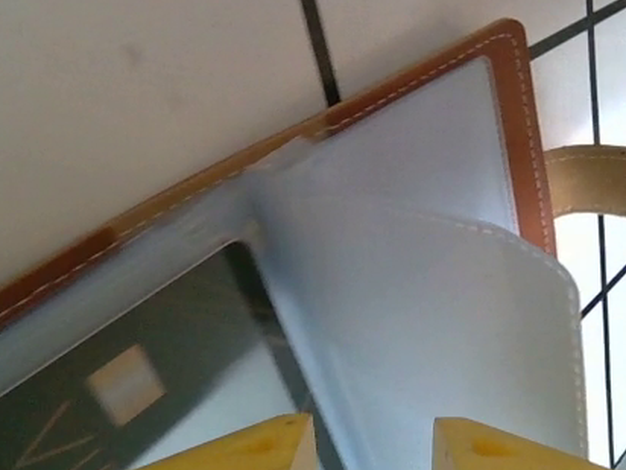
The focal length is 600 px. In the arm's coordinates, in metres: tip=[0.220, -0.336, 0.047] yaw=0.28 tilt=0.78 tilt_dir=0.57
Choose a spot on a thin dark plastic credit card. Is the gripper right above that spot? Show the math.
Thin dark plastic credit card: at (32, 452)
Spot straight below the gripper: (270, 379)
Error right in the picture ≈ -0.040 m
Error up in the picture ≈ -0.001 m
Picture right, in the arm's axes = (cos(yaw), sin(yaw)) = (cos(0.28), sin(0.28)) = (0.961, 0.276)
Picture up, in the arm's axes = (-sin(yaw), cos(yaw)) = (-0.276, 0.961)
Move = error right · picture right + error up · picture up = -0.040 · (0.961, 0.276) + (-0.001) · (-0.276, 0.961) = (-0.038, -0.012) m
Target = tip + move = (0.220, -0.336) + (-0.038, -0.012) = (0.182, -0.348) m
Distance to move = √((-0.038)² + (-0.012)²) = 0.040 m
Lined up (within 0.02 m)? 0.040 ≥ 0.02, so no
